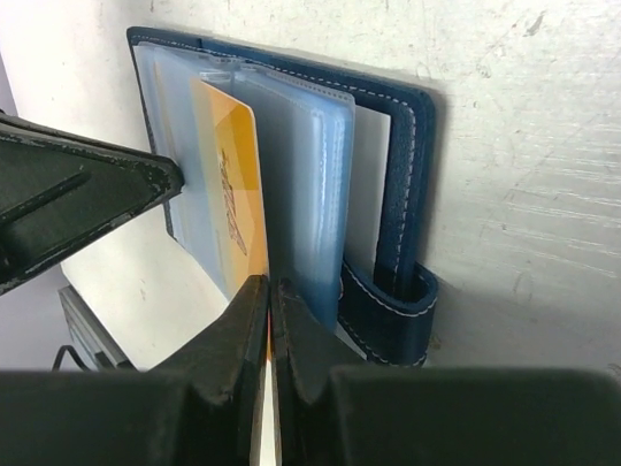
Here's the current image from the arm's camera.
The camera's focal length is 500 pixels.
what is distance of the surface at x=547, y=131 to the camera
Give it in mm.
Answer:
92 mm
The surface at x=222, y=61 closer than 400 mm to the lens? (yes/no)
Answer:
Yes
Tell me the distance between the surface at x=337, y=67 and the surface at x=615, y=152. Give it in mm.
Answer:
68 mm
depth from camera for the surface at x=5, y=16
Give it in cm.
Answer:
48 cm
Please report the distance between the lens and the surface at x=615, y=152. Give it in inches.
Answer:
3 in
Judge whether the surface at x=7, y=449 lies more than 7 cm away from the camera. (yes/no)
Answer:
No
